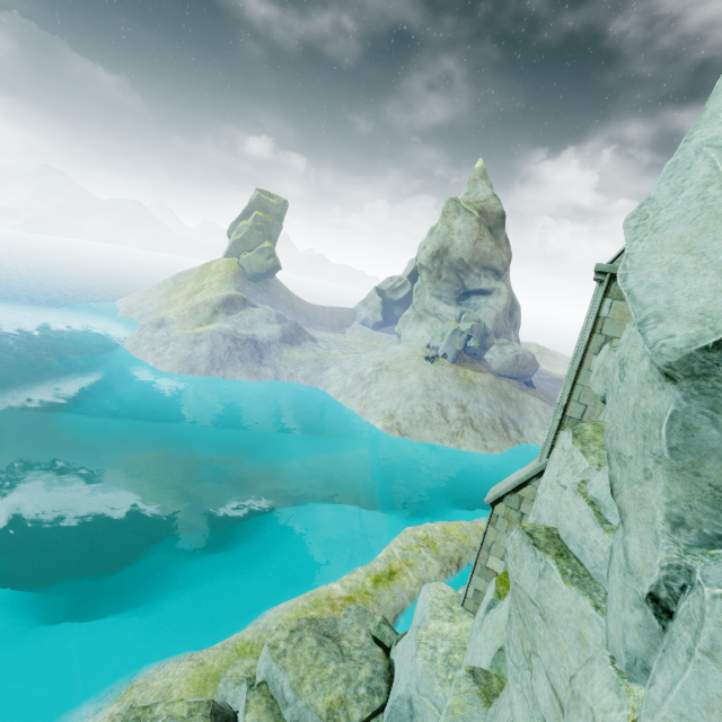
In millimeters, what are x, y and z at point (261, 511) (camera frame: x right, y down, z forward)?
(-7947, 11988, 28734)

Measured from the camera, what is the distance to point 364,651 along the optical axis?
32.4 feet

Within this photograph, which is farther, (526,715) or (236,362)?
(236,362)

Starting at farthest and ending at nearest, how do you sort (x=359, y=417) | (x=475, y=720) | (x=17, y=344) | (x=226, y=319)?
(x=17, y=344) → (x=226, y=319) → (x=359, y=417) → (x=475, y=720)

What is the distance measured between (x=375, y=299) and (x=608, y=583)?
69.2 metres

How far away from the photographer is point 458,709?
19.2ft

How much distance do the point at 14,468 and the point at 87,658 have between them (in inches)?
1079

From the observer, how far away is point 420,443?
34.9 metres

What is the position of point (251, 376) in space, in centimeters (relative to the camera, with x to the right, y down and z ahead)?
(-1301, 180, 4269)

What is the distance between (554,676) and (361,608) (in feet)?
35.6

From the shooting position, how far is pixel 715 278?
137 centimetres

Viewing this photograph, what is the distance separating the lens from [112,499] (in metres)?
29.4

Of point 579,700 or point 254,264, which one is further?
point 254,264

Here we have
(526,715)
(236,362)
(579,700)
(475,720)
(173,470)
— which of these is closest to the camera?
(579,700)

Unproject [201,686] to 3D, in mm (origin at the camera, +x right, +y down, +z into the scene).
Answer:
(-5296, 10798, 11977)

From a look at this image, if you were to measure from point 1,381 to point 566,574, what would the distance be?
2178 inches

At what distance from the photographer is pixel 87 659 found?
1275 cm

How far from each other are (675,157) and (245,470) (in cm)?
3426

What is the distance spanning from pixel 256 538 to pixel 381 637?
13.2 meters

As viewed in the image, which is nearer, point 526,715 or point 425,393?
point 526,715

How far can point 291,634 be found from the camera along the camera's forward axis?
32.1 ft

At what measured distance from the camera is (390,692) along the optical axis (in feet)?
29.5

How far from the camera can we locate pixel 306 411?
137 ft
